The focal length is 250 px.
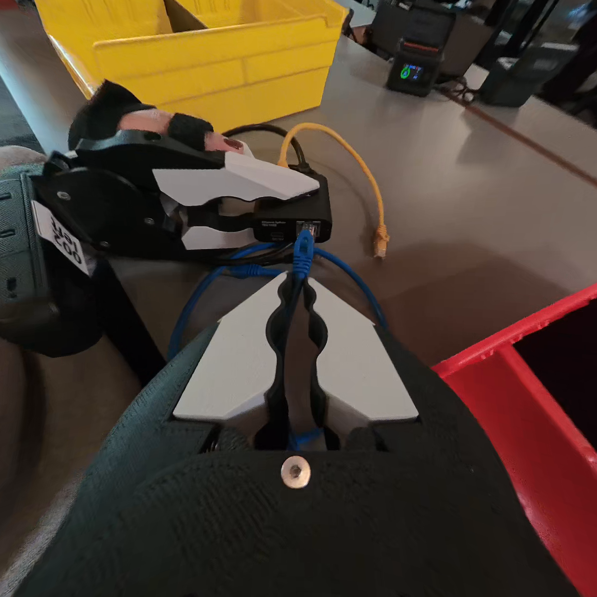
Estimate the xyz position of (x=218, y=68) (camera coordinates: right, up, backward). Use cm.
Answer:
(-8.3, 23.8, -25.9)

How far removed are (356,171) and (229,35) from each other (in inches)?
7.32

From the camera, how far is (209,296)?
0.725 feet

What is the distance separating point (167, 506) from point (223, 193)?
0.156 meters

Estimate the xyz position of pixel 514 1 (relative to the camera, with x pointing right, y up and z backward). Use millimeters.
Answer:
(921, 1267, -1068)

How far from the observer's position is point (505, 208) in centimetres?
31.9

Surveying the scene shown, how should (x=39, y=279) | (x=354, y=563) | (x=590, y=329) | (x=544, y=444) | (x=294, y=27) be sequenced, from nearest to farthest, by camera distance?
(x=354, y=563)
(x=39, y=279)
(x=590, y=329)
(x=544, y=444)
(x=294, y=27)

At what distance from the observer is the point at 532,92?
422mm

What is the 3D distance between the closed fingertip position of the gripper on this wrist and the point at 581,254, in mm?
363

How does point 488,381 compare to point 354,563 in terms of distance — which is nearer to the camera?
point 354,563

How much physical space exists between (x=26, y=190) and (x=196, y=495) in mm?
185

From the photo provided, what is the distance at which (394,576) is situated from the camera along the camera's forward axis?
0.125 ft

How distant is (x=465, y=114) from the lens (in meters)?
0.421

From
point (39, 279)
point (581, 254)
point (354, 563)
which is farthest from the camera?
point (581, 254)

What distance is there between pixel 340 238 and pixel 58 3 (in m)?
0.420

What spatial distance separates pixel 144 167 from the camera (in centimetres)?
13.9

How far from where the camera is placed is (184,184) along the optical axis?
0.151 metres

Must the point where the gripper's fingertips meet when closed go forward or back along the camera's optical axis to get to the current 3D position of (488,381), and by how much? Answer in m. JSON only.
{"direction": "forward", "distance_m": 0.054}

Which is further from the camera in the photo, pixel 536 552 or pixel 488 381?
pixel 488 381

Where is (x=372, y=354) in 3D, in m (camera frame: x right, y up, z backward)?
(0.024, -0.018, -0.082)

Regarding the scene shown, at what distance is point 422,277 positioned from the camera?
0.255m

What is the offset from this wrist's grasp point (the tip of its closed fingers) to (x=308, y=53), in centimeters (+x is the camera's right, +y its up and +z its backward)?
(1.3, 28.6, -15.3)

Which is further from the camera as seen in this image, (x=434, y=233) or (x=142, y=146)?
(x=434, y=233)

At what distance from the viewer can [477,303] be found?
0.247m

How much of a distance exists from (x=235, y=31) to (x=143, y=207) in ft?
0.723

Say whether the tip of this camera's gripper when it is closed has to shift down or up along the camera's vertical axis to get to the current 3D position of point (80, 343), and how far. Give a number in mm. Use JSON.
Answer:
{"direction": "down", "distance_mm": 37}

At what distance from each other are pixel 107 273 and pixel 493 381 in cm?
35.5
